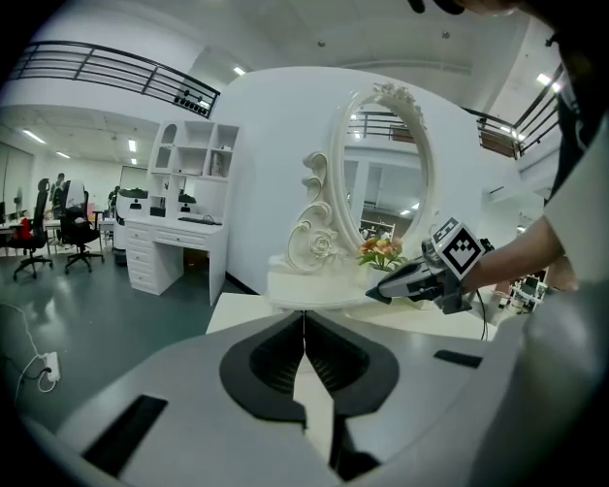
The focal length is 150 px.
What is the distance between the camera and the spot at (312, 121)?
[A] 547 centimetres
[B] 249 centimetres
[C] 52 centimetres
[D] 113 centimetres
D
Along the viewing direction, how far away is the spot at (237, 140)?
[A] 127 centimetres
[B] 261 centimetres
A
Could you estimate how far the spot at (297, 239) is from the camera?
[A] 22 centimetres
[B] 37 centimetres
B
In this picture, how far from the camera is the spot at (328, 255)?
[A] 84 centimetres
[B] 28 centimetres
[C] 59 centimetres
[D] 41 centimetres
D
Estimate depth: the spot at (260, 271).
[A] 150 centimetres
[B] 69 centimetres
A
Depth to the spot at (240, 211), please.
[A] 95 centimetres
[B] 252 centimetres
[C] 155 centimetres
C
